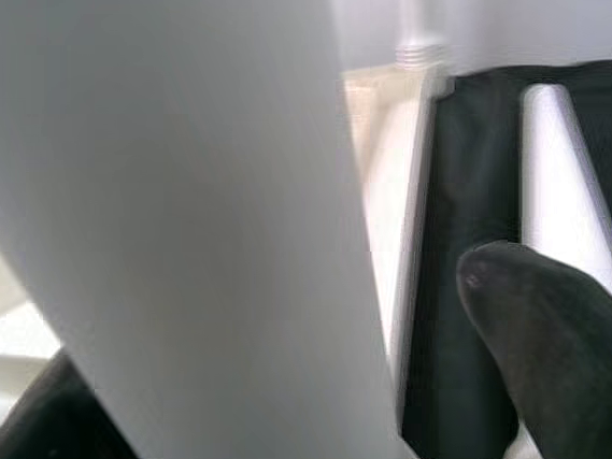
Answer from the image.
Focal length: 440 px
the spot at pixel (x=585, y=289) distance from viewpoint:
7.0 centimeters
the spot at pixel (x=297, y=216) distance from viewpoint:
6.6 centimeters
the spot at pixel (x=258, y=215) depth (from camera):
6.2 centimeters
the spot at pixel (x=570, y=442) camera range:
6.1 centimeters
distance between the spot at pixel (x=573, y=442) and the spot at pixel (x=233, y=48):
7.1 centimeters
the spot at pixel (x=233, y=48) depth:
5.5 centimeters
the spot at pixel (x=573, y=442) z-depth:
6.1 centimeters
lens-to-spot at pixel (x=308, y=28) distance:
6.7 centimeters
